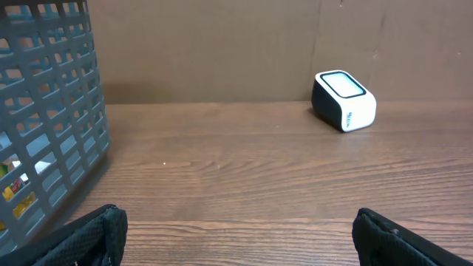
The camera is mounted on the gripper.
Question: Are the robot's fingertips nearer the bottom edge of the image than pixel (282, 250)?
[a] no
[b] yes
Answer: a

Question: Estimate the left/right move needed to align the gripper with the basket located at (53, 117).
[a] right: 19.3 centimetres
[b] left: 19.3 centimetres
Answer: b

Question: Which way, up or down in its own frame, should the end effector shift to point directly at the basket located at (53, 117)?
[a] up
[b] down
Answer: b

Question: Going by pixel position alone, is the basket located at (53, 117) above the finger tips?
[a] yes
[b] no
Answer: a

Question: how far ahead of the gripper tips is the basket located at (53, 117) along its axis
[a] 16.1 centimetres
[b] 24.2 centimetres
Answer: a

